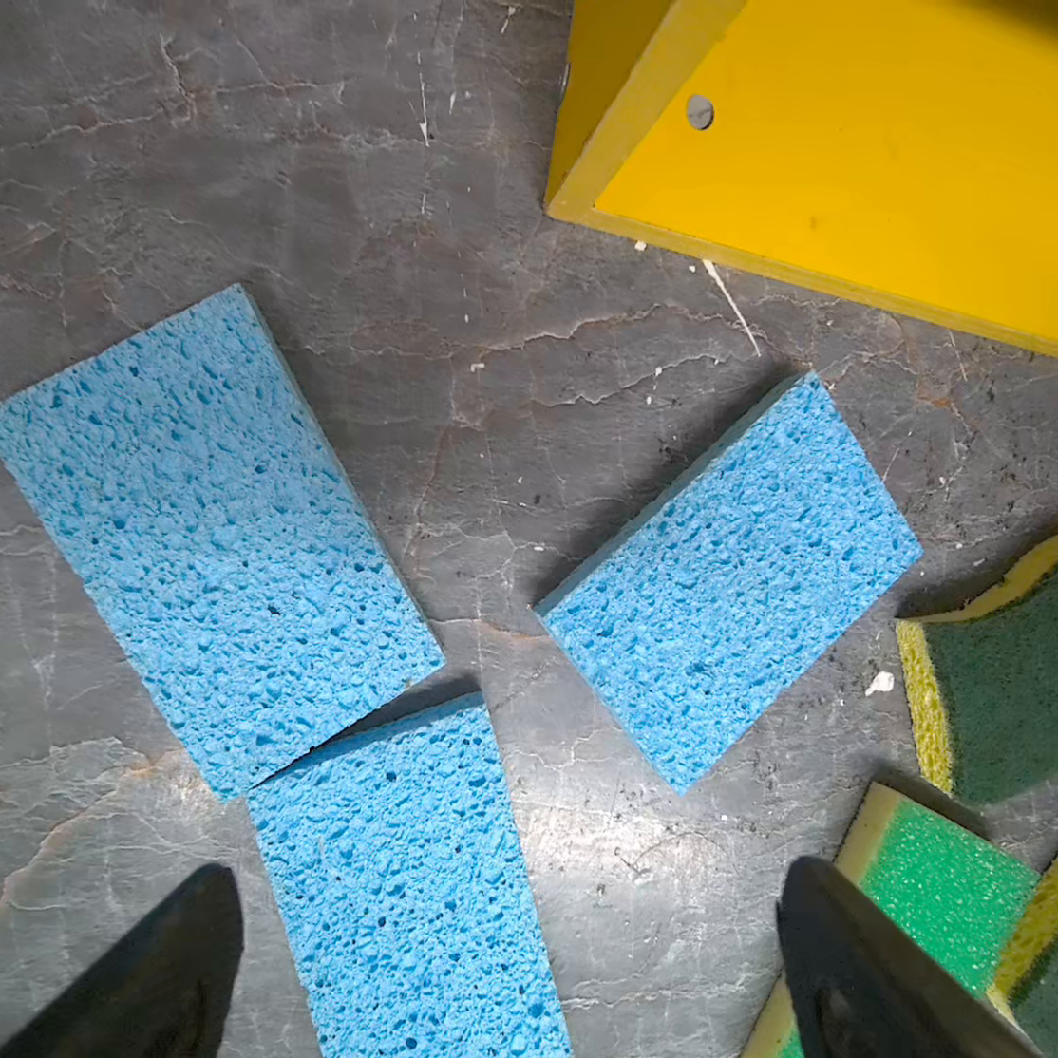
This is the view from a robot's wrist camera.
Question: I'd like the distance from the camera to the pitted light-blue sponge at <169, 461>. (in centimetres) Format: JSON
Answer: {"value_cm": 17.7}

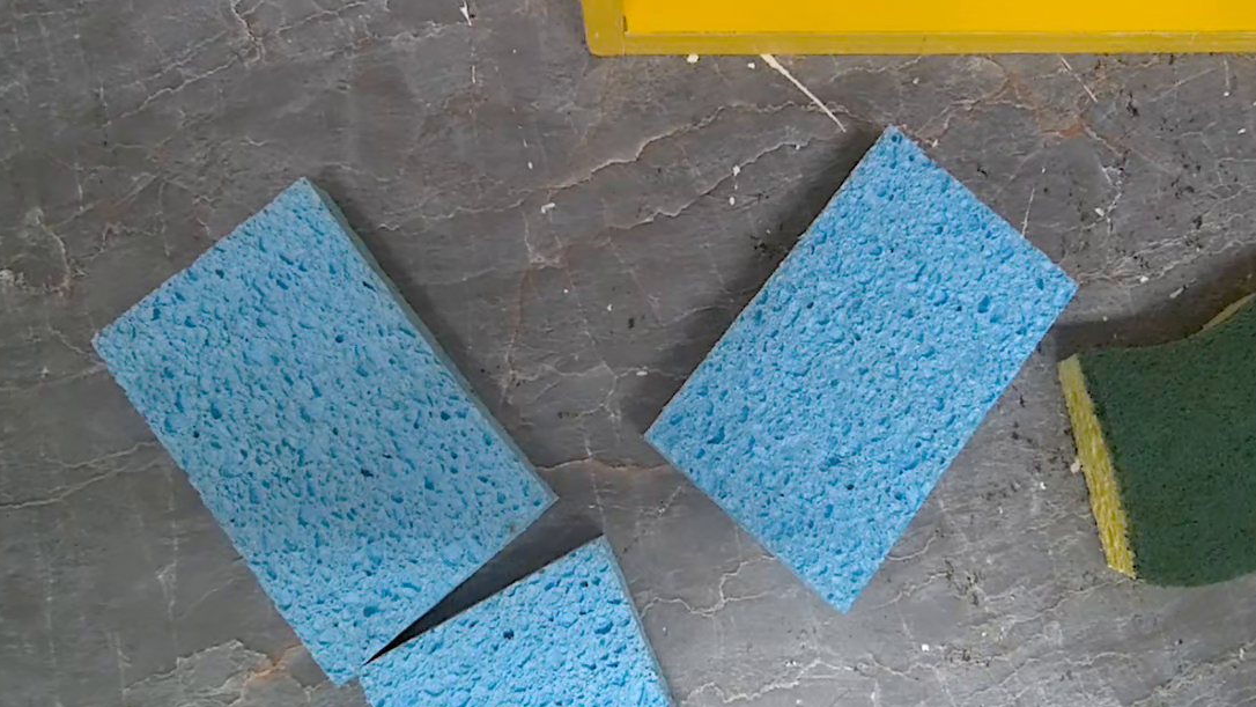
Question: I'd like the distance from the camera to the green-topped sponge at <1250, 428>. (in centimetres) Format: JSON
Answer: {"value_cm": 22.9}

